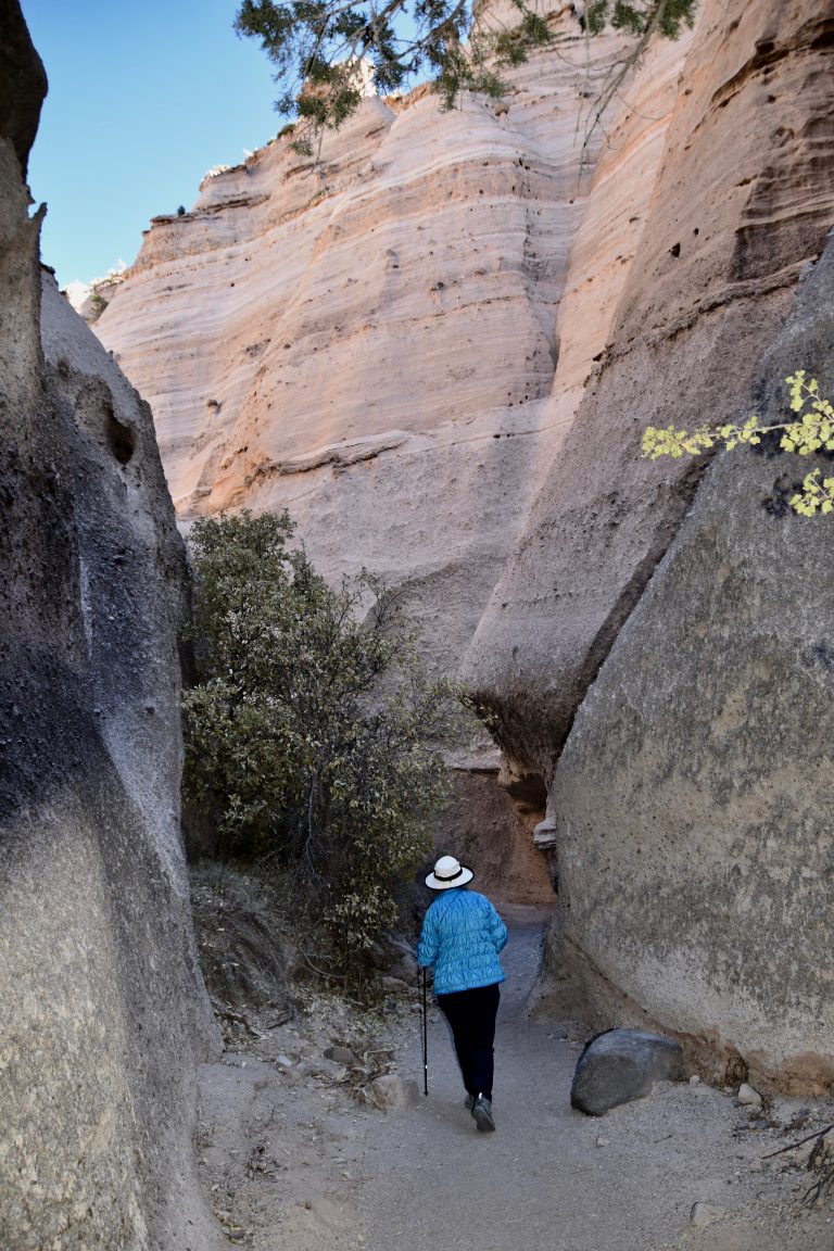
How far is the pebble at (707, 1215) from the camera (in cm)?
544.5
